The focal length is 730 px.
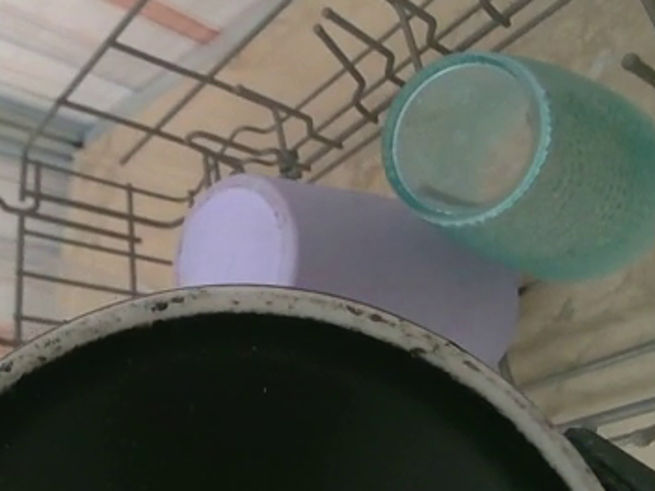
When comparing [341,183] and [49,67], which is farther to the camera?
[49,67]

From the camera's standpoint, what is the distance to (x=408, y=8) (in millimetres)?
442

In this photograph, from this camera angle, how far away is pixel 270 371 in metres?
0.086

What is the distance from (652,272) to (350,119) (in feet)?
0.731

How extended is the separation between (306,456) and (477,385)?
0.021 metres

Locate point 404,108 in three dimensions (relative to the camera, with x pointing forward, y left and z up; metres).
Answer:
(0.239, -0.024, 0.044)

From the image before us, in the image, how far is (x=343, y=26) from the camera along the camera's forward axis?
0.500 metres

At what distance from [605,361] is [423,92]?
0.159 metres

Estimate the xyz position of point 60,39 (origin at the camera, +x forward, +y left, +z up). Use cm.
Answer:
(69.3, 26.4, 20.4)

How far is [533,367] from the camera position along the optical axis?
13.94 inches

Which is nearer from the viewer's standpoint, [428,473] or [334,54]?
[428,473]

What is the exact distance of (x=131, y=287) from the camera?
25.81 inches

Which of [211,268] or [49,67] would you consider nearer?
[211,268]

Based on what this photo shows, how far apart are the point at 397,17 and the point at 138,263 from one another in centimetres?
33.3

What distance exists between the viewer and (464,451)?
8.8 centimetres

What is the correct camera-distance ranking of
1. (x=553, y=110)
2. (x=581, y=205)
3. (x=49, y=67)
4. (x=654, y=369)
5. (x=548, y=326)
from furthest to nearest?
(x=49, y=67) > (x=548, y=326) > (x=654, y=369) > (x=581, y=205) > (x=553, y=110)

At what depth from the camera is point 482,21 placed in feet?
1.378

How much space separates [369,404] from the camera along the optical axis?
88mm

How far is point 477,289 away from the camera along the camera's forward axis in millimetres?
296

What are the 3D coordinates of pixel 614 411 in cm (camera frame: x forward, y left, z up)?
(32.0, -11.7, -6.8)

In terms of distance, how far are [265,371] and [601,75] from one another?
1.052ft

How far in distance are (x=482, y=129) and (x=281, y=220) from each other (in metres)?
0.067

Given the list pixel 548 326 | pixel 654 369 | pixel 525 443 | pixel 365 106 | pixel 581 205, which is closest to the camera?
pixel 525 443
